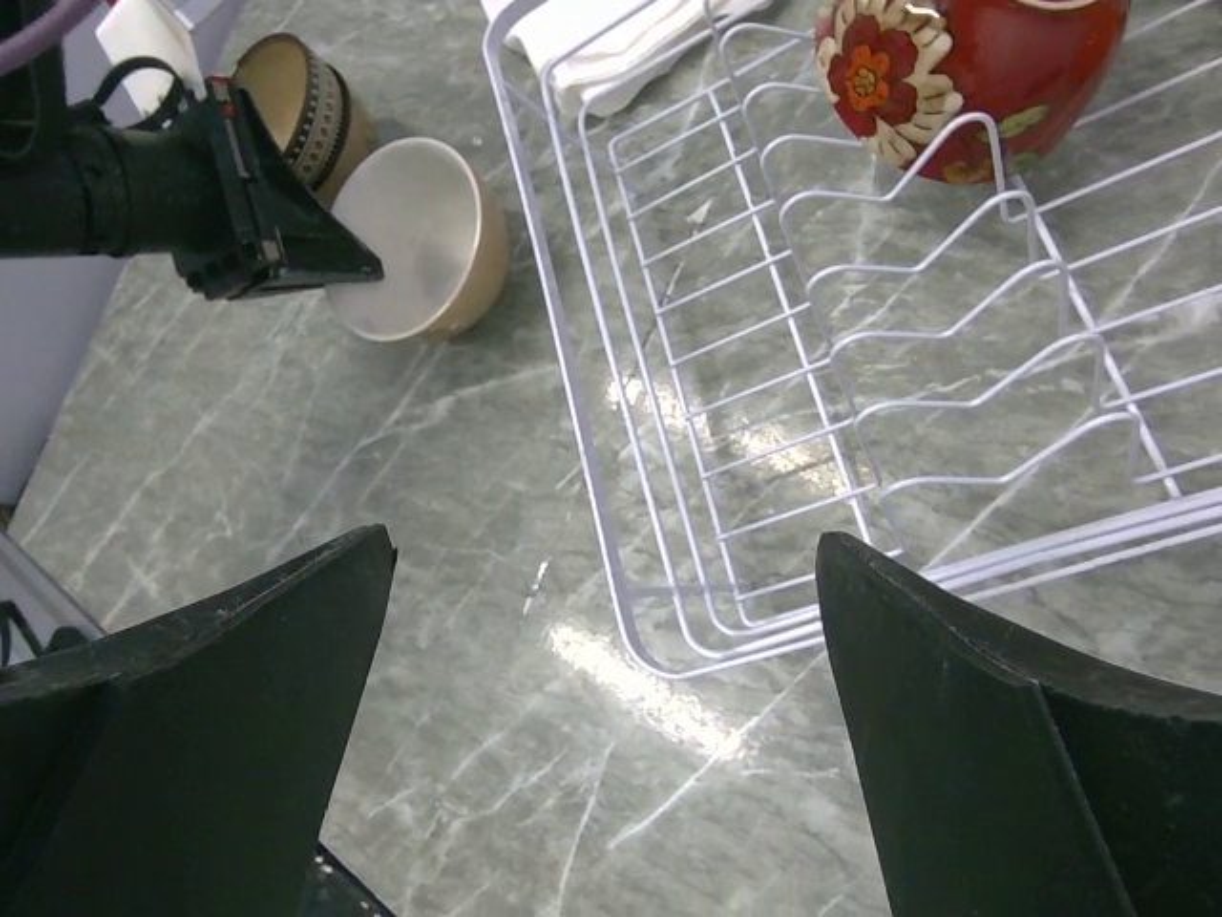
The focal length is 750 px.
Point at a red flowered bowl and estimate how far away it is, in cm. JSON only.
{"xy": [905, 67], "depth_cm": 27.0}
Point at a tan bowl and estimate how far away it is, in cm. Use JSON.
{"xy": [319, 125], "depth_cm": 44.3}
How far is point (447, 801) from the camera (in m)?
0.41
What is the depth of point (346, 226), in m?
0.44
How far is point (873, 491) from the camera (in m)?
0.34
